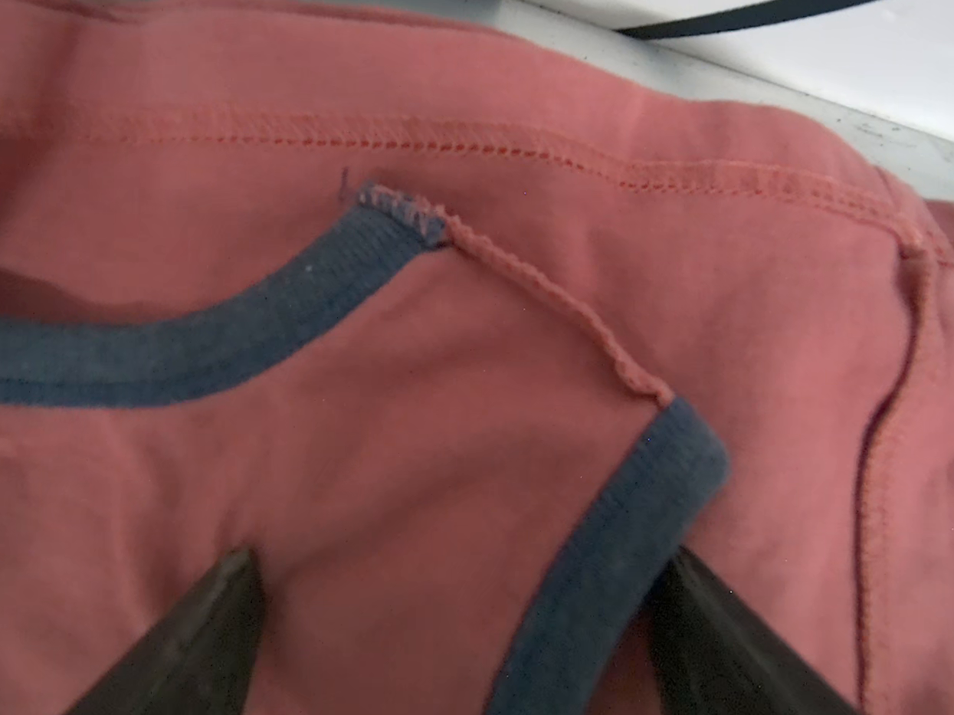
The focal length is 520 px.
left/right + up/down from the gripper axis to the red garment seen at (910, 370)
98 millimetres to the right and 27 millimetres up

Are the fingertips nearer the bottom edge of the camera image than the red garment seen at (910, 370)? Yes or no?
Yes

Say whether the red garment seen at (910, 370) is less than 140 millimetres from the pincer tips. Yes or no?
Yes

